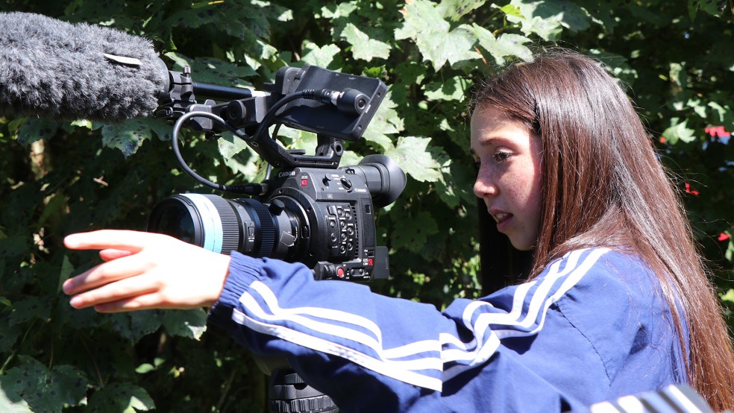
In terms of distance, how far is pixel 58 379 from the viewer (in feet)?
7.09

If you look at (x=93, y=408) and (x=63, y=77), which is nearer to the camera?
(x=63, y=77)

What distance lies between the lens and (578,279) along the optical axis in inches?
42.4

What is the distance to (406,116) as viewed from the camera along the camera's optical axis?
2568 mm

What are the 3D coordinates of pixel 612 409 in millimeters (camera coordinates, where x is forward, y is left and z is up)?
(667, -232, -192)

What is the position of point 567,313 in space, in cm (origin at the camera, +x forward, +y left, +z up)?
(104, -30, -16)

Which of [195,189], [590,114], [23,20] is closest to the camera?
[23,20]

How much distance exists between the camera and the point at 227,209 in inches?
50.2

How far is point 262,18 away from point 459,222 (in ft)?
3.58

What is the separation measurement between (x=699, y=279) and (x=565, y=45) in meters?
1.67

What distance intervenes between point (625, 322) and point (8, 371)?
1.78 m

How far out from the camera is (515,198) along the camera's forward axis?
1.43 meters

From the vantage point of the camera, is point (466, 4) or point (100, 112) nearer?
point (100, 112)

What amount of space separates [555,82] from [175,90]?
0.76 m

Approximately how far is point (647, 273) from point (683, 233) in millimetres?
260

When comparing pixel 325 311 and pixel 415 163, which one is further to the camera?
pixel 415 163

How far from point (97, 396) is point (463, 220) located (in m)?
1.48

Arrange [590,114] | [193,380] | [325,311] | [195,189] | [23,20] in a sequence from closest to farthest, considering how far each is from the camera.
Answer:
[325,311], [23,20], [590,114], [195,189], [193,380]

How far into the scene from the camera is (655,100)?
3010 millimetres

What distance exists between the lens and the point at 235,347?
10.8 ft

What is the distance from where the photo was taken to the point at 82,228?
99.7 inches

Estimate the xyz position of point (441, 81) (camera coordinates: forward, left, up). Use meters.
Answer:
(2.59, -0.27, 0.46)

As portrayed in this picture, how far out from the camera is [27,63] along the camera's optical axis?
1104 mm
